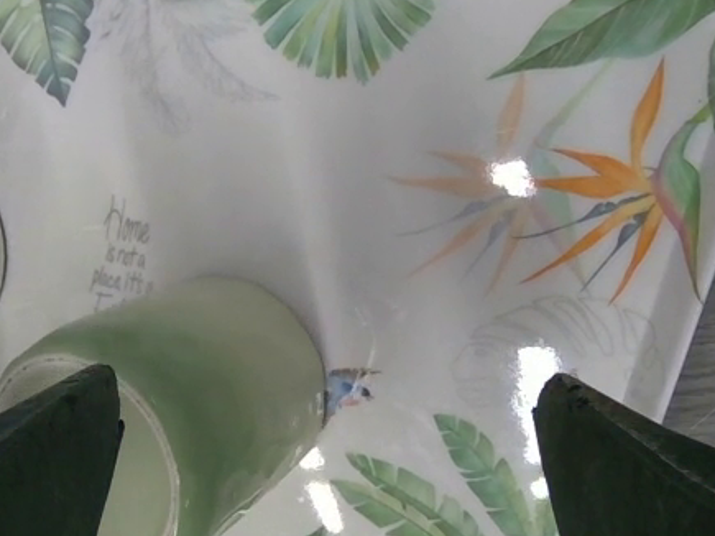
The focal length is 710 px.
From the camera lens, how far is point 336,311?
268 millimetres

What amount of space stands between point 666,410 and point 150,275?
0.202 metres

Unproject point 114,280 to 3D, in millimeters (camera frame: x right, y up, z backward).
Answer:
(-103, -5, -299)

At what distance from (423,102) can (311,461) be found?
0.472 feet

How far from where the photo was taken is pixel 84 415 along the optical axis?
12.6 centimetres

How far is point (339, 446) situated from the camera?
0.276 metres

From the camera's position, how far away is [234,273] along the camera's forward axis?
28.0 cm

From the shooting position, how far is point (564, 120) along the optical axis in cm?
23.4

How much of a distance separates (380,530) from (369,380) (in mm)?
61

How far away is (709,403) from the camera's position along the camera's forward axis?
23.4cm

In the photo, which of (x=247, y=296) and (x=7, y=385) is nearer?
(x=7, y=385)

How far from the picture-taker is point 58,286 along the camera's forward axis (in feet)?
1.014

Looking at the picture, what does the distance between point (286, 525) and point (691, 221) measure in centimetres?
19.2

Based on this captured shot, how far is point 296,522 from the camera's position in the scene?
11.33 inches

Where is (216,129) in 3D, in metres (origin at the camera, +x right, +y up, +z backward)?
(-0.054, 0.053, -0.274)

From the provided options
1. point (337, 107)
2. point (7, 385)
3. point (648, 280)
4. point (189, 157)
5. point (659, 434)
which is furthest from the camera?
point (189, 157)

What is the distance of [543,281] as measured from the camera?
24.2cm

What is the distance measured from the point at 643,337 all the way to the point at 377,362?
0.093m

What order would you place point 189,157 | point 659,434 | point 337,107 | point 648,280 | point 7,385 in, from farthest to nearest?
point 189,157, point 337,107, point 648,280, point 7,385, point 659,434

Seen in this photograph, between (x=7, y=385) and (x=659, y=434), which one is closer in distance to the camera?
(x=659, y=434)

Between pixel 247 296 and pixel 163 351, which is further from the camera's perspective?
pixel 247 296

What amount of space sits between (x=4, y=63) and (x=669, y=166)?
0.875 feet

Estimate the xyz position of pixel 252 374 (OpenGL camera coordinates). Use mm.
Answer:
(-34, -35, -231)
